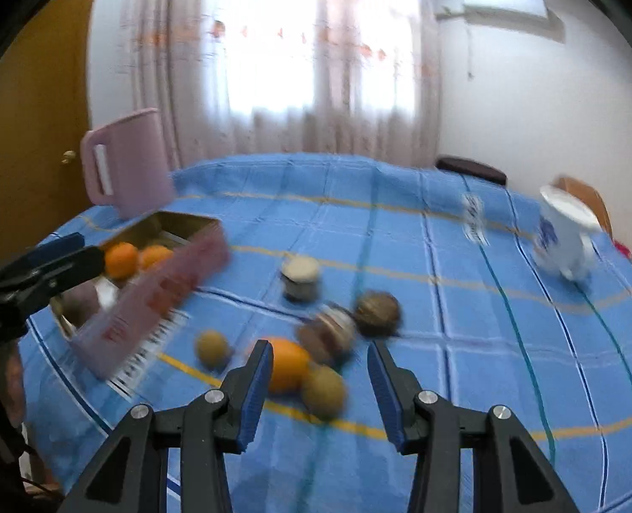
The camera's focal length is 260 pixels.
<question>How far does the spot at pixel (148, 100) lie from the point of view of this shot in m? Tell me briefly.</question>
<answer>About 0.731 m.</answer>
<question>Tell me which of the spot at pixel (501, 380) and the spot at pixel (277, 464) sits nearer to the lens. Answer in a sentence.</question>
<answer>The closer one is the spot at pixel (277, 464).</answer>
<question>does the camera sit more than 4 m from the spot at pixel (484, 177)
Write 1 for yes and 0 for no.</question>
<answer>0</answer>
